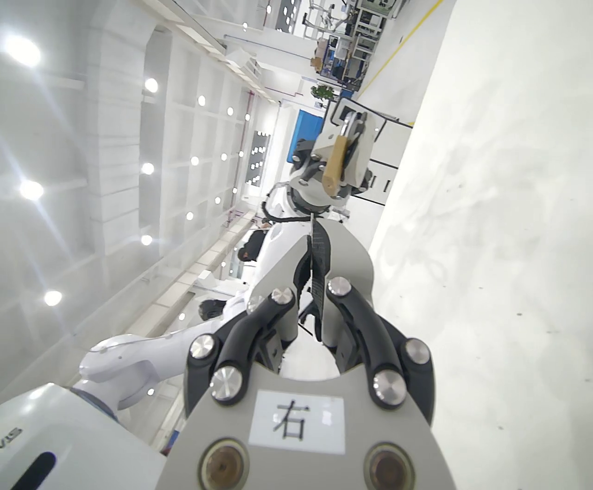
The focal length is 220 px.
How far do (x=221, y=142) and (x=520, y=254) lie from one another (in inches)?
263.78

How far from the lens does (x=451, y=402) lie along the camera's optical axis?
204mm

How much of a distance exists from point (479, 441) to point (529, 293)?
130 mm

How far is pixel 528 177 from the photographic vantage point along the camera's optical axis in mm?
185

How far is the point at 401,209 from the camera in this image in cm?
41.9

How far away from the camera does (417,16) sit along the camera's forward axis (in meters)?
3.05

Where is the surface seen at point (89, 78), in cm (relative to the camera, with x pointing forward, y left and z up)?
(261.9, 280.5, 204.0)

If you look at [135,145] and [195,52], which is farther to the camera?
[195,52]

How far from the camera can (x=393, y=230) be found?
1.413 feet

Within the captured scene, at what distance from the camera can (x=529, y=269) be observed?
0.545ft

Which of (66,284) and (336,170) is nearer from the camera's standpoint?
(336,170)

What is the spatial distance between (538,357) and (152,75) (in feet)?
17.12

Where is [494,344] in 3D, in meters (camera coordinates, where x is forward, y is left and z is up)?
(0.180, -0.166, -0.096)

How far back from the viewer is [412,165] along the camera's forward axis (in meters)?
0.42

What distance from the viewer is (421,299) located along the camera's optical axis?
0.976 feet

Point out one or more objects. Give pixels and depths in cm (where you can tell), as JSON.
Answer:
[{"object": "key blade", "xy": [312, 216]}, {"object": "padlock", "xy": [335, 163], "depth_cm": 16.5}]

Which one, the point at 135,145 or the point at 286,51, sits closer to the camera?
the point at 135,145

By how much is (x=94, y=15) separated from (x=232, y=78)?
351.4 centimetres
